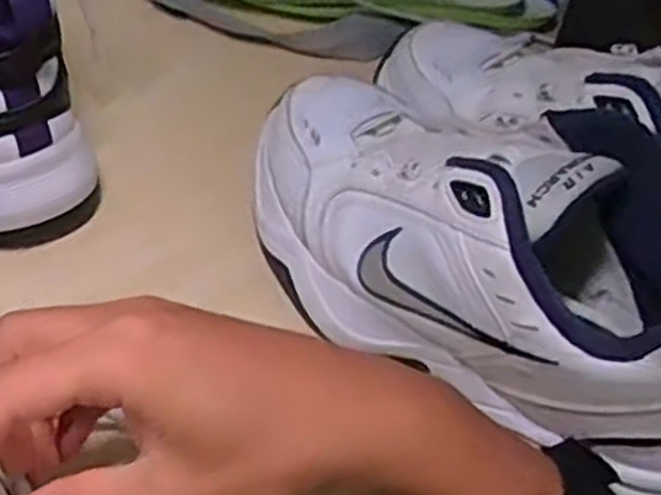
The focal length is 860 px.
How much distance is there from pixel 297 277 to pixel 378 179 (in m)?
0.067

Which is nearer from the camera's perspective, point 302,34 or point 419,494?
point 419,494

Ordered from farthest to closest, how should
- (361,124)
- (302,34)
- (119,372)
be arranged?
(302,34) > (361,124) > (119,372)

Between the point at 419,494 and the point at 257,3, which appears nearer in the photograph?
the point at 419,494

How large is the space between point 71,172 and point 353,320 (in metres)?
0.159

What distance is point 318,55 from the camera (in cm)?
59.5

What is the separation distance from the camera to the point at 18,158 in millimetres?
401

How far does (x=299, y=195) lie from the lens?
1.392 feet

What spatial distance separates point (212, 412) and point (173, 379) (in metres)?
0.015

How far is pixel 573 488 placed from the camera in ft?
0.910

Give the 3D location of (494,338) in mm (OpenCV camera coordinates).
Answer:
(61, 35, 340)

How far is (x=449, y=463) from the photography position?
259 mm

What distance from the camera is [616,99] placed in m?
0.397

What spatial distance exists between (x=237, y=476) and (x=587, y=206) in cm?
20.9

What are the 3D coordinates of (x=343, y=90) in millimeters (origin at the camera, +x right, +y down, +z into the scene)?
(6, -85, 464)

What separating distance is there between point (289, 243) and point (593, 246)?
0.452 feet

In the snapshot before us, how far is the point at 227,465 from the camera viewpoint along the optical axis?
0.806ft

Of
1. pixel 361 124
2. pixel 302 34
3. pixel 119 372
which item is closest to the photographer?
pixel 119 372

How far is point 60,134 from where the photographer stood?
42.8 centimetres

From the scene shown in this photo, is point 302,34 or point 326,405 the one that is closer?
point 326,405

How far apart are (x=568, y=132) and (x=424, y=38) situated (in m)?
0.156

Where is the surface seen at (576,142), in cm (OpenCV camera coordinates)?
(10.2, -4.5, 37.6)

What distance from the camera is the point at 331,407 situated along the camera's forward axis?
0.252 metres
